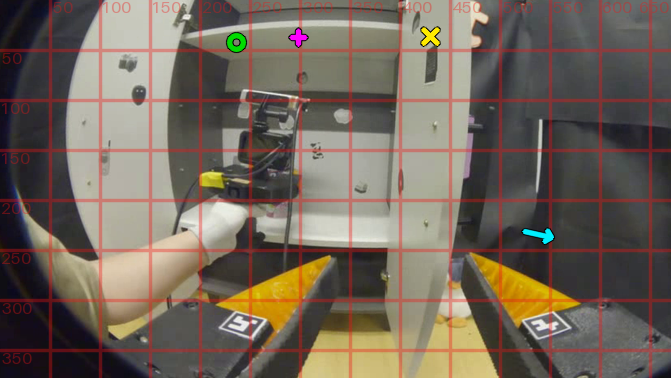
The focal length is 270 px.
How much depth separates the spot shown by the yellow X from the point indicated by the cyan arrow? 52.4cm
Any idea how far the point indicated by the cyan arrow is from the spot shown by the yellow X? 97.7cm
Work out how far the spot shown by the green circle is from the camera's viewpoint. 48.2cm
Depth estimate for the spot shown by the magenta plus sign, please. 46.2cm
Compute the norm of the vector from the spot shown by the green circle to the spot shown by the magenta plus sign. 16.1cm
